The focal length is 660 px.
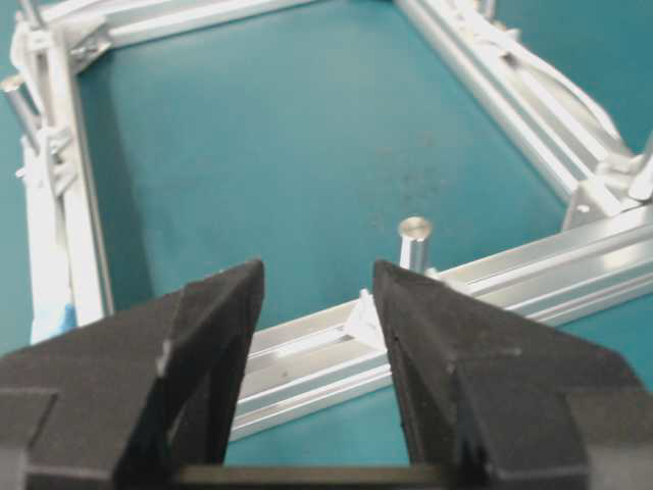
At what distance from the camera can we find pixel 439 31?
0.439m

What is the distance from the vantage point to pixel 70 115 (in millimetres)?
387

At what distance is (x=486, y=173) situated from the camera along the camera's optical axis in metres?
0.375

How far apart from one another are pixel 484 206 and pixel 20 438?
12.49 inches

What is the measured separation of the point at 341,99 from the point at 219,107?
3.10 inches

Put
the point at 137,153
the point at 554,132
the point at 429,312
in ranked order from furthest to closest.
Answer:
1. the point at 137,153
2. the point at 554,132
3. the point at 429,312

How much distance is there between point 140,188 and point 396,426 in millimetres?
204

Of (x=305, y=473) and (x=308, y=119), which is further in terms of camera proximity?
(x=308, y=119)

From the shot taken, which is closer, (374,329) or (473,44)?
(374,329)

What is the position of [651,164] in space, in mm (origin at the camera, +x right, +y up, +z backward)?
(150, 41, -301)

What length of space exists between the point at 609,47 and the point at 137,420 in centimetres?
46.6

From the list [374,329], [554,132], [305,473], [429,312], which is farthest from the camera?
[554,132]

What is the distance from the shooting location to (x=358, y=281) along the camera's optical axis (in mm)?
327

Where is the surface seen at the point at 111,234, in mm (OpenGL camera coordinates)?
(-114, 11, -358)

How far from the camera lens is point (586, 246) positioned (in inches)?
11.72

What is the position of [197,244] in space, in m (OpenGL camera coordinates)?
(-0.066, 0.005, -0.349)

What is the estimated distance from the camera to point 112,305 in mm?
324

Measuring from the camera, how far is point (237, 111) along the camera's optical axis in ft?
1.396

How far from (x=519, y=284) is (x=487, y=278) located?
0.046ft

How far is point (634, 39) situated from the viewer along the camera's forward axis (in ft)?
1.496

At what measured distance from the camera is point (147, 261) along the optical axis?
1.123ft

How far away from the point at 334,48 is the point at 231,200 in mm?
162

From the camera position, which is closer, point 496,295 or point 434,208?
point 496,295
